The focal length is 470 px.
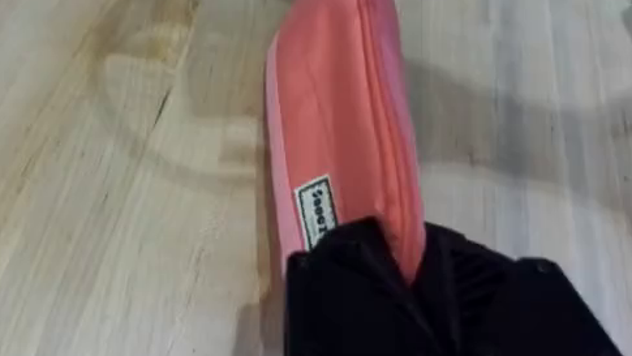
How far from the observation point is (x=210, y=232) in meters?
0.269

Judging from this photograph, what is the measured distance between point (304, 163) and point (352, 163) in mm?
29

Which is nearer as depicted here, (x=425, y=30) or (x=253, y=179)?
(x=253, y=179)

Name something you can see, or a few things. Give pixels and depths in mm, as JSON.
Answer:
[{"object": "small white label", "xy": [314, 211], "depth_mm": 214}]

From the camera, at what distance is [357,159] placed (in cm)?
20.3

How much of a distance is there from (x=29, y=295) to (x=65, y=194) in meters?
0.059

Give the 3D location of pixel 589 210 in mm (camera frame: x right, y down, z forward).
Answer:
(186, 23, 340)

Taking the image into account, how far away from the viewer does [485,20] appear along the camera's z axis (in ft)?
1.344

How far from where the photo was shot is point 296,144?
0.760 ft

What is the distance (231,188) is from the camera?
0.285 metres

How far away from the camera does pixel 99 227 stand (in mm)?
256

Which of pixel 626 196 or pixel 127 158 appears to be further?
pixel 626 196

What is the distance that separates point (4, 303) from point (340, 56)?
8.12 inches

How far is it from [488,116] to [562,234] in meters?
0.096

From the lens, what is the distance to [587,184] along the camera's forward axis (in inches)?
13.80

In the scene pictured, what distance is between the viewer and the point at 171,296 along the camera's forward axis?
0.247 metres

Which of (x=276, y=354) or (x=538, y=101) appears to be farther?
(x=538, y=101)

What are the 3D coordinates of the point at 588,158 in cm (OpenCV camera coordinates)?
(19.6, -1.4, 36.3)
